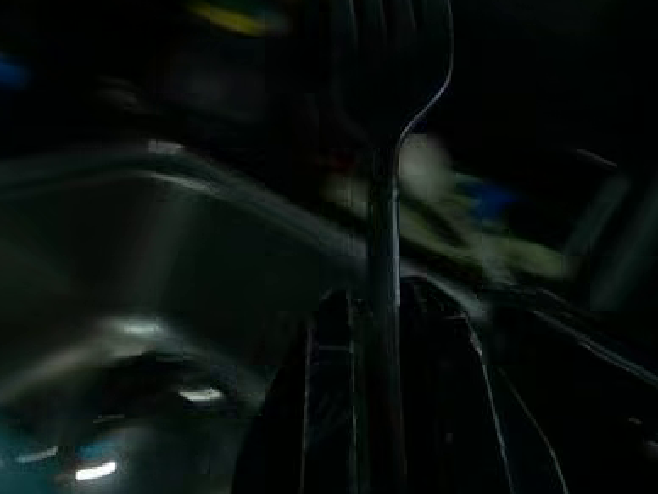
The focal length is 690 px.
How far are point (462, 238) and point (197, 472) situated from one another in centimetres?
36.9

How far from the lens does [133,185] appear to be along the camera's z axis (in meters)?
0.623

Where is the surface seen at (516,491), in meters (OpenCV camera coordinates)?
(0.018, 0.024, 0.067)

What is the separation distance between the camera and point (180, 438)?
525mm

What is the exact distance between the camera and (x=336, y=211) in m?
0.704

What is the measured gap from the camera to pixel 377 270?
10.5 centimetres

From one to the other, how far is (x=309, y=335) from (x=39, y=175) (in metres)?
0.494

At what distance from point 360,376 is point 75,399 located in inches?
19.82

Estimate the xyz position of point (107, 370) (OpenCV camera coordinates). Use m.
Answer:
(-0.173, 0.096, 0.537)

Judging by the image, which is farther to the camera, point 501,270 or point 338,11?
point 501,270

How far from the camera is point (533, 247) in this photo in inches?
29.66

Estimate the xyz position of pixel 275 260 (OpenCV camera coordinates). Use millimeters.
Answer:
(-53, 12, 673)

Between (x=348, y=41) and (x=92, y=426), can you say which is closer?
(x=348, y=41)

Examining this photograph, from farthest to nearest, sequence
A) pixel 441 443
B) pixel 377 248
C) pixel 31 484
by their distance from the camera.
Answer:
pixel 31 484 → pixel 377 248 → pixel 441 443

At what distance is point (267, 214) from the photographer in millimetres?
673

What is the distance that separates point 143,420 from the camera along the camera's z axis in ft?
1.715

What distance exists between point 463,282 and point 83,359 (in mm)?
363

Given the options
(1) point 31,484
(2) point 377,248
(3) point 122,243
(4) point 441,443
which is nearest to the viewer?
(4) point 441,443

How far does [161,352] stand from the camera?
26.71 inches

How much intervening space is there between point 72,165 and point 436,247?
0.355m

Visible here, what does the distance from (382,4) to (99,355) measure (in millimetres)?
572

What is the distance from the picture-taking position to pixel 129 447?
51.6 cm
